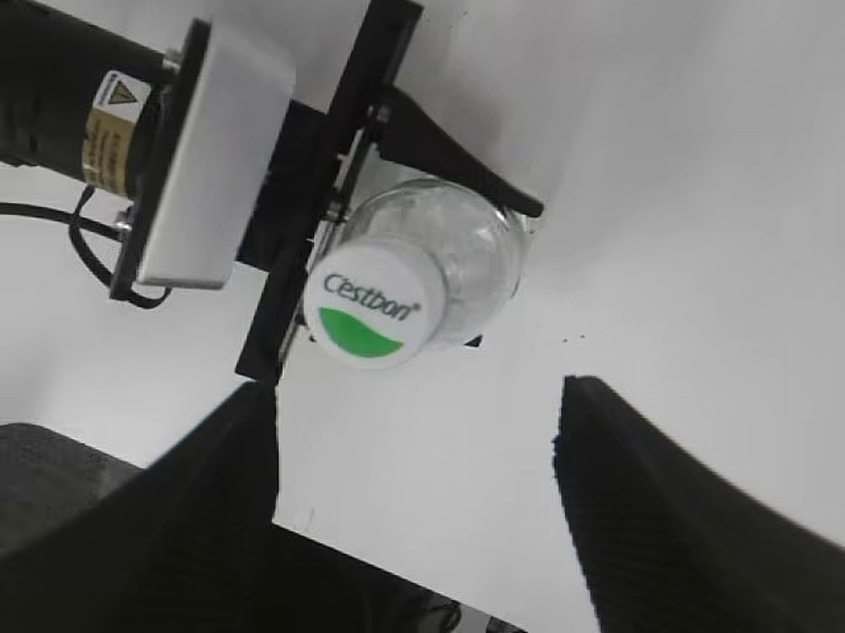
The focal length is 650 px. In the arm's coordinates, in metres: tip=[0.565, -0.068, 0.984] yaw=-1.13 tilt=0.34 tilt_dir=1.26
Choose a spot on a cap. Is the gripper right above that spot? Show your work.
Cap: pixel (372, 302)
Spot straight below the gripper: (488, 310)
Gap right in the picture ≈ -0.019 m
Gap up in the picture ≈ 0.017 m
Picture right, in the arm's axes = (cos(yaw), sin(yaw)) = (cos(-1.13), sin(-1.13)) = (0.427, -0.904)
Picture up, in the arm's axes = (-sin(yaw), cos(yaw)) = (0.904, 0.427)
Move = gap right × picture right + gap up × picture up = -0.019 × (0.427, -0.904) + 0.017 × (0.904, 0.427) = (0.007, 0.024) m
New position = tip + move = (0.565, -0.068) + (0.007, 0.024) = (0.572, -0.044) m
Length of the move = √(0.007² + 0.024²) = 0.025 m
Lined up (within 0.02 m)? 0.025 ≥ 0.02, so no
